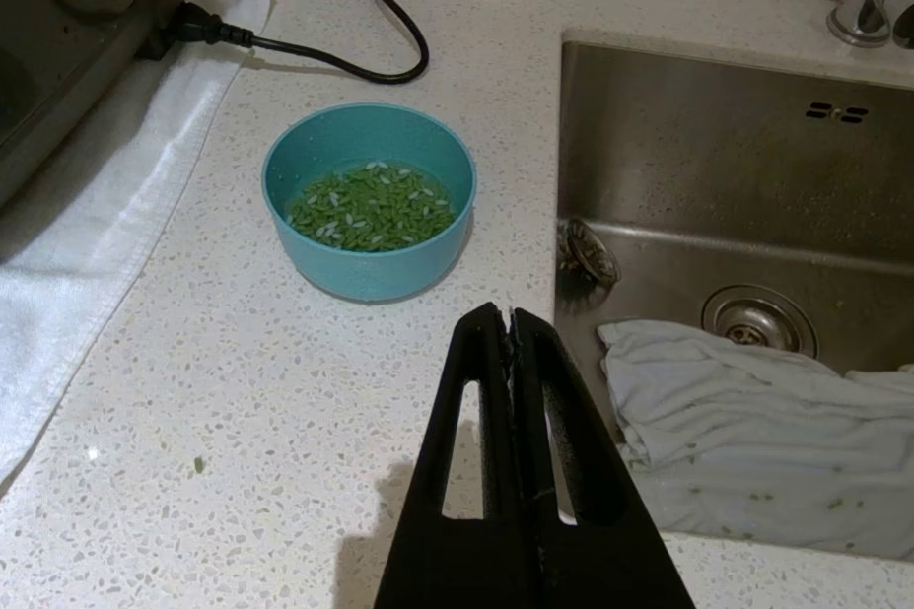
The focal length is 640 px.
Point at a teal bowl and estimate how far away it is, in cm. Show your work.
Location: (357, 134)
Endpoints: (368, 103), (368, 301)
Apparent size = 301 - 103 = 198 px
Real size ~ 10.6 cm
Distance = focal length * real size / apparent size = 640 * 10.6 / 198 = 34.3 cm
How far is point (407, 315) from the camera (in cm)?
34.3
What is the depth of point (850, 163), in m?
0.522
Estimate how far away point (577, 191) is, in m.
0.576
